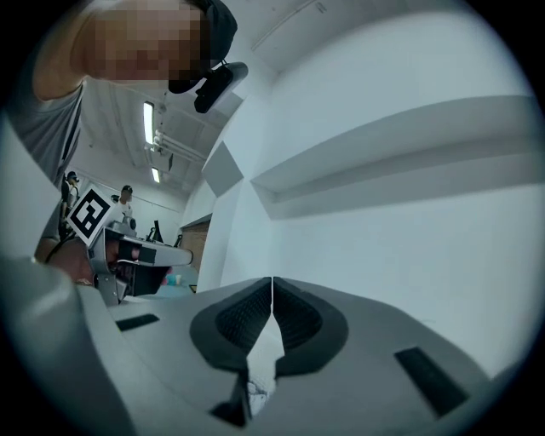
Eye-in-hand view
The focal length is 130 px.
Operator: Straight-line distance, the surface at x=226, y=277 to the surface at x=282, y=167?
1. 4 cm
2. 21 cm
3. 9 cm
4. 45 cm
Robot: 4.
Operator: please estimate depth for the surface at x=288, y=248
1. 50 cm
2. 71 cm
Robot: 1.
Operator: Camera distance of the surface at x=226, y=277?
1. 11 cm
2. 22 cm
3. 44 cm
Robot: 3.
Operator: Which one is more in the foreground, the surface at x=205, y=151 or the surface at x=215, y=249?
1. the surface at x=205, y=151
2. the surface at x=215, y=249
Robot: 2.
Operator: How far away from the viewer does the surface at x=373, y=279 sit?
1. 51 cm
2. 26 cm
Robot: 2.
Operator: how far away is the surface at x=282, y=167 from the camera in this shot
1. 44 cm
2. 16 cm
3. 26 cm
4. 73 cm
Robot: 1.
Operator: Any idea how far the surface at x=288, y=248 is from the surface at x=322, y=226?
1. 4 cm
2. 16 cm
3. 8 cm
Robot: 2.
